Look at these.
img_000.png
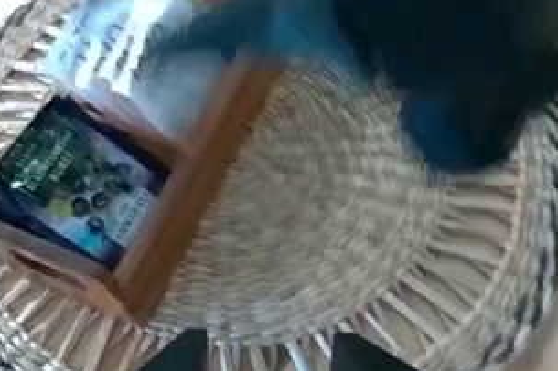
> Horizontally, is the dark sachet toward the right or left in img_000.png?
left
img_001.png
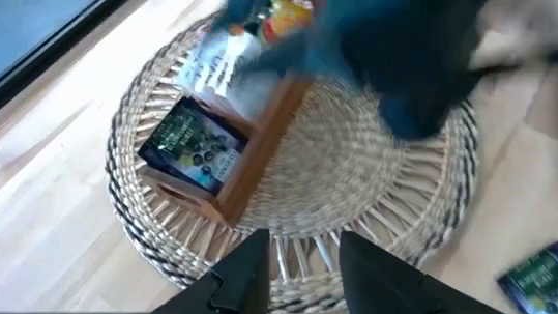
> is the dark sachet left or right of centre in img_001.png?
left
